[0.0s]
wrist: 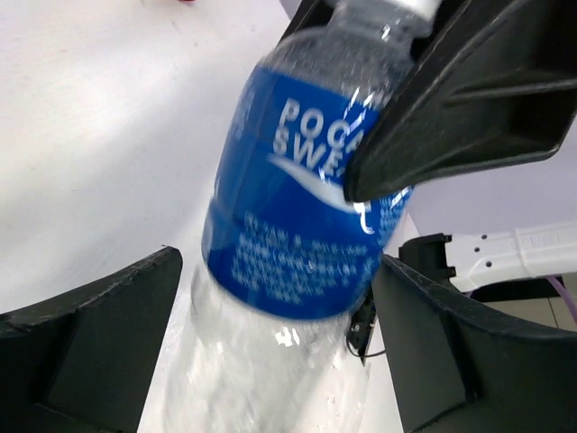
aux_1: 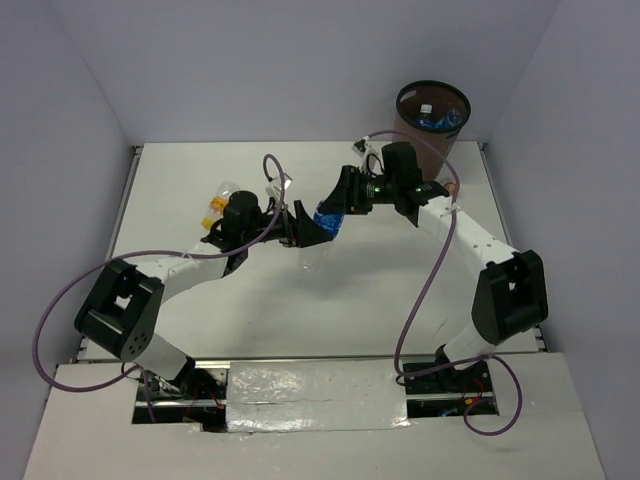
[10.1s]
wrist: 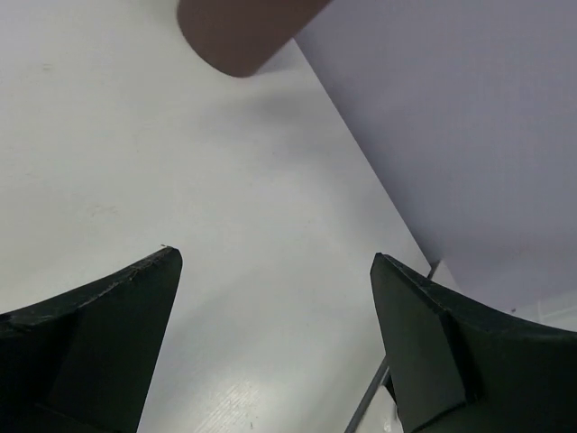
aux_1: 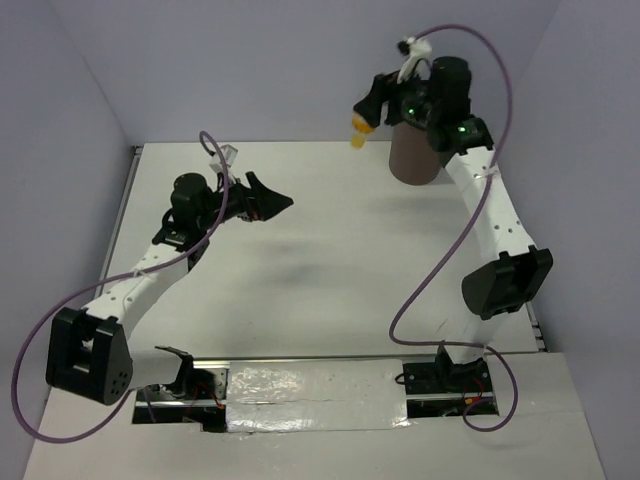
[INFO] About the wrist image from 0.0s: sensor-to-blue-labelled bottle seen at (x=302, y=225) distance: 0.10 metres
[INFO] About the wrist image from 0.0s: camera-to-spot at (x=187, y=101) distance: 0.36 metres
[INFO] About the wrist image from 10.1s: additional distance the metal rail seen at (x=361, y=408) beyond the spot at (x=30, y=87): 0.14 metres
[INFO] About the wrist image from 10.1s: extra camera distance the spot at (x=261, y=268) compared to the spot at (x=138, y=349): 0.35 metres
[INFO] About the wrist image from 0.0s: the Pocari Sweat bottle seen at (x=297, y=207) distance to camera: 0.10 metres
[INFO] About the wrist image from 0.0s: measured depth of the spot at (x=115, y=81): 0.30 metres
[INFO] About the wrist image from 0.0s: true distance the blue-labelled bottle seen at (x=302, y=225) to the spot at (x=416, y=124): 0.04 metres
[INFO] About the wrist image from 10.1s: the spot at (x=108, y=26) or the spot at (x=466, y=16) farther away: the spot at (x=466, y=16)
